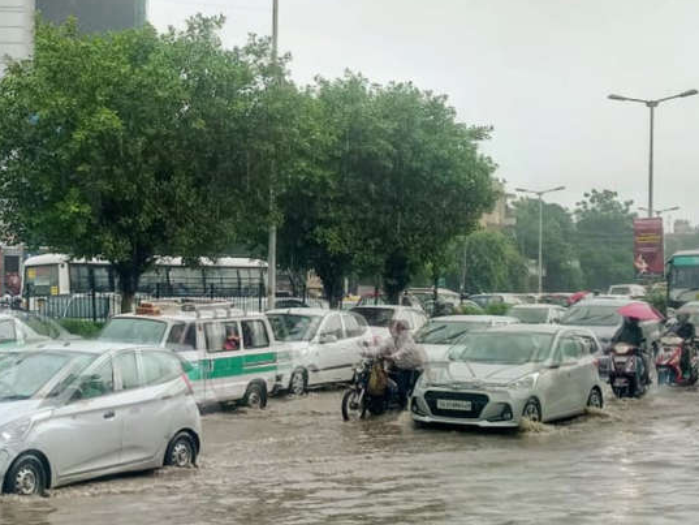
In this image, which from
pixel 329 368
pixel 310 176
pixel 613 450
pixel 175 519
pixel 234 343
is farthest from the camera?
pixel 310 176

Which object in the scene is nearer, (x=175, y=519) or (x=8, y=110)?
(x=175, y=519)

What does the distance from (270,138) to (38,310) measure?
463 inches

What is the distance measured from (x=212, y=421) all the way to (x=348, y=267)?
1842cm

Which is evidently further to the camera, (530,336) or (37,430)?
(530,336)

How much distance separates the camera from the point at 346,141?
36071 millimetres

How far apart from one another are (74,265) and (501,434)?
107 ft

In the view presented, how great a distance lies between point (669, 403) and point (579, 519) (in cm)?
1235

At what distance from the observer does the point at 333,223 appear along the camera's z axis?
3626cm

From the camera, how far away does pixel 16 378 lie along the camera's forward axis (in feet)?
40.9

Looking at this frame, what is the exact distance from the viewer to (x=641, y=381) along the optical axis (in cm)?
2383

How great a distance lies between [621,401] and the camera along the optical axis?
74.8ft

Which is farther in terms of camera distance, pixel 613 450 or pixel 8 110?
pixel 8 110

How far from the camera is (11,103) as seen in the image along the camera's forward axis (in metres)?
24.5

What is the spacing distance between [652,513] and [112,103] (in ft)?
52.5

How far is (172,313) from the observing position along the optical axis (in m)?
20.3

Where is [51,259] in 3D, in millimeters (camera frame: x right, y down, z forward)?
(-11574, -100, 47303)

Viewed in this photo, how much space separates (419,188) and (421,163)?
0.83 m

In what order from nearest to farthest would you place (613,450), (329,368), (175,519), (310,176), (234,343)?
(175,519), (613,450), (234,343), (329,368), (310,176)

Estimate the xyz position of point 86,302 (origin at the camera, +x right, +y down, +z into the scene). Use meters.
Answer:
(-7.39, 1.14, 34.20)

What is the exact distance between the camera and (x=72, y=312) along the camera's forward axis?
33956mm

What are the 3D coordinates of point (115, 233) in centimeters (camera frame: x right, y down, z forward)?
(-484, -59, 2511)

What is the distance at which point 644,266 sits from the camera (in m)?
53.3
